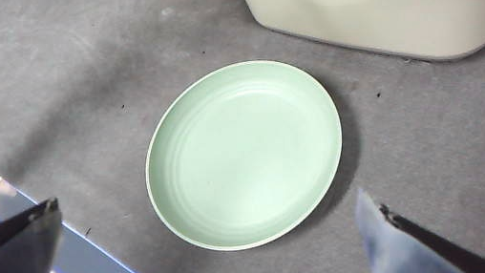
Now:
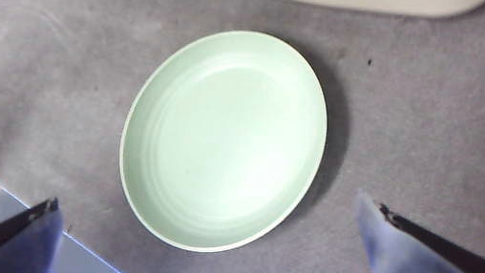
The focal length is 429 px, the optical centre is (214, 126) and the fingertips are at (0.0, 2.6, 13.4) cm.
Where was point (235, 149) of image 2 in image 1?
[254, 163]
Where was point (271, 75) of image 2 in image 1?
[291, 101]
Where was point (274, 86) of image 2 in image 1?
[293, 110]
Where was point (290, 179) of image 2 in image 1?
[305, 191]
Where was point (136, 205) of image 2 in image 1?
[159, 209]
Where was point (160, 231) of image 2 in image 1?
[182, 232]
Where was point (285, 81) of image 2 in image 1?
[304, 106]
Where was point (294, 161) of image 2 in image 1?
[309, 176]
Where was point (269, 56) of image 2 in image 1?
[290, 84]
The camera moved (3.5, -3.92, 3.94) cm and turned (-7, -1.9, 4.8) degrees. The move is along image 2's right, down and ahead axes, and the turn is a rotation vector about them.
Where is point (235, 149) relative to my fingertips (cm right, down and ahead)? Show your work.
In image 1: (254, 163)
Lens distortion: small
Without the rotation = (254, 163) rotated by (7, 1.9, -4.8) degrees = (269, 107)
Parallax in y = 107 − 149 = -42 px
Pixels from centre = 107 − 126 = -19 px
Depth = (focal length × move down − pixels from centre × move ahead) ÷ parallax = (429 × (-3.92) − (-19) × 3.94) ÷ (-42) = (-1681.68 − (-74.86)) ÷ (-42) = -1606.82 ÷ (-42) = 38.3 cm
Right of the camera = (x − centre x) × depth ÷ focal length = (235 − 214) × 38.3 ÷ 429 = 1.9 cm
Down from the camera = (y − centre y) × depth ÷ focal length = (149 − 126) × 38.3 ÷ 429 = 2.1 cm
From the fingertips = (right, down, depth) − fingertips = (1.9, 2.1, 38.3) − (0.0, 2.6, 13.4) = (1.9, -0.5, 24.9) cm
Between the fingers? no
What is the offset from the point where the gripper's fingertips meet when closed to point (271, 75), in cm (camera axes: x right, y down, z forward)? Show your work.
In image 1: (291, 101)
Lens distortion: small
Without the rotation = (291, 101) rotated by (7, 1.9, -4.8) degrees = (302, 40)
Parallax in y = 40 − 75 = -35 px
Pixels from centre = 40 − 126 = -86 px
Depth = (focal length × move down − pixels from centre × move ahead) ÷ parallax = (429 × (-3.92) − (-86) × 3.94) ÷ (-35) = (-1681.68 − (-338.84)) ÷ (-35) = -1342.84 ÷ (-35) = 38.4 cm
Right of the camera = (x − centre x) × depth ÷ focal length = (271 − 214) × 38.4 ÷ 429 = 5.1 cm
Down from the camera = (y − centre y) × depth ÷ focal length = (75 − 126) × 38.4 ÷ 429 = -4.6 cm
From the fingertips = (right, down, depth) − fingertips = (5.1, -4.6, 38.4) − (0.0, 2.6, 13.4) = (5.1, -7.2, 25.0) cm
Between the fingers? no
